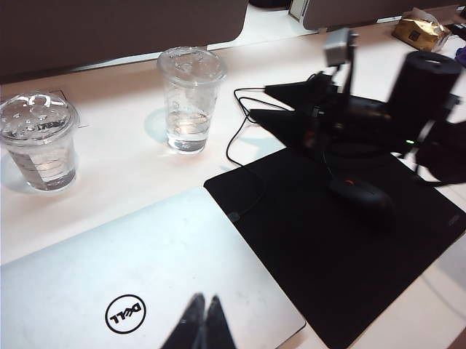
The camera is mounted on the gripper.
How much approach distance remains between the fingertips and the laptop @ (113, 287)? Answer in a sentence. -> In the pointing direction, the distance still to close between the jaws and the laptop @ (113, 287) is 0.191m.
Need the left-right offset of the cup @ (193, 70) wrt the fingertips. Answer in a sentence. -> Taken left-right from the claw, the cup @ (193, 70) is located 0.058m left.
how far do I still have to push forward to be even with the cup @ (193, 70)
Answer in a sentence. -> The forward offset of the cup @ (193, 70) from the gripper's fingertips along the tool axis is 0.401m.
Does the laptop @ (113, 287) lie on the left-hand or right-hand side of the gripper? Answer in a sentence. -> The laptop @ (113, 287) is positioned to the gripper's left.
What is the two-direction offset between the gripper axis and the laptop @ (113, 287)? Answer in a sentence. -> The alignment correction needed for the laptop @ (113, 287) in the tool frame is 0.129m left and 0.203m down.
